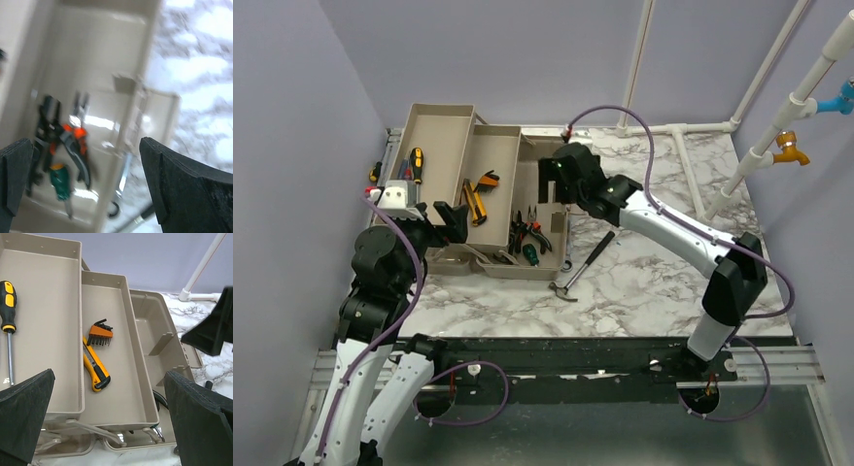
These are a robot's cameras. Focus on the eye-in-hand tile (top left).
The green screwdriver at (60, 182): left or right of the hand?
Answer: Left, no doubt.
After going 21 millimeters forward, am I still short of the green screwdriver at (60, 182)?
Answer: Yes.
